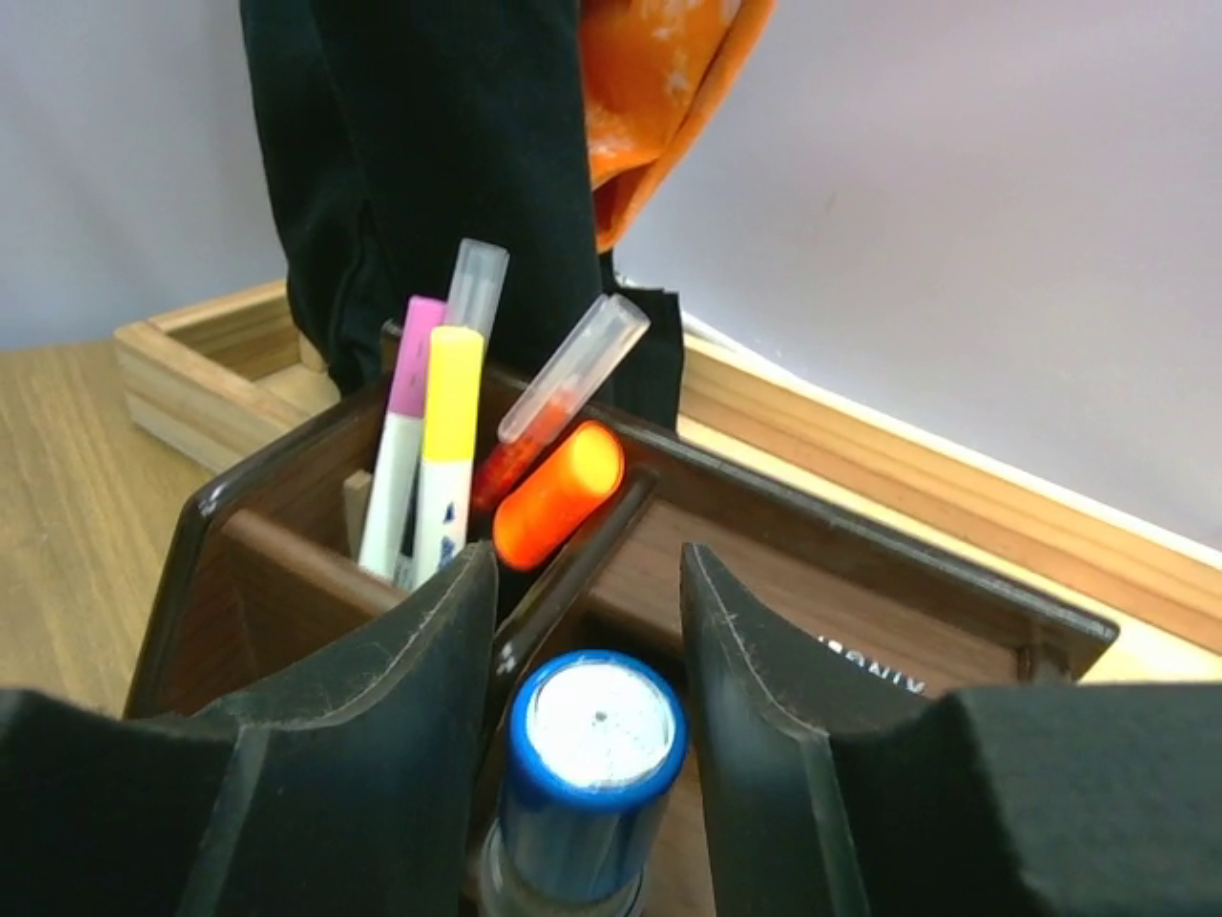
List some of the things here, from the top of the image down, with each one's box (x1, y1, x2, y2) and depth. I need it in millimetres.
orange fabric: [580, 0, 775, 250]; 291 mm
black cloth: [241, 0, 682, 426]; 171 mm
clear plastic tube: [445, 239, 510, 342]; 182 mm
wooden tray: [115, 283, 1222, 680]; 336 mm
clear plastic tube: [472, 294, 649, 512]; 166 mm
pink capped marker: [359, 296, 447, 581]; 187 mm
yellow highlighter: [411, 327, 485, 590]; 168 mm
dark brown organizer box: [126, 371, 1117, 915]; 162 mm
orange cylinder: [493, 420, 624, 571]; 172 mm

